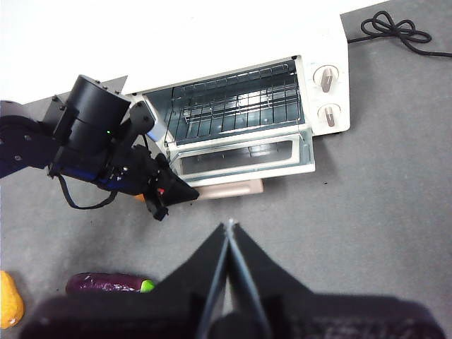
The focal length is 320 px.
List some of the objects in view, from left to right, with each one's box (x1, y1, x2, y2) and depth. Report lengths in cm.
- yellow squash: [0, 270, 24, 329]; 52.8 cm
- purple eggplant: [66, 273, 155, 294]; 50.9 cm
- white toaster oven: [128, 8, 350, 187]; 63.0 cm

